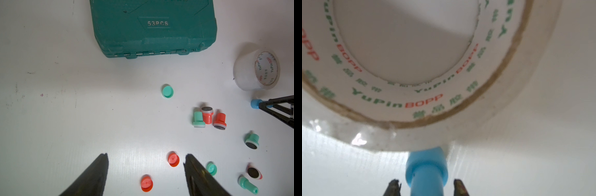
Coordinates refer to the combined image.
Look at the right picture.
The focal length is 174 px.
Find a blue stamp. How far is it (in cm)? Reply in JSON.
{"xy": [425, 193], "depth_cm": 8.1}
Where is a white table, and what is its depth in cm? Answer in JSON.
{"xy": [577, 156], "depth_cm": 12.4}
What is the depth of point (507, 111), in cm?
11.1
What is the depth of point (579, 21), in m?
0.10
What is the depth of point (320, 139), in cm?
10.9
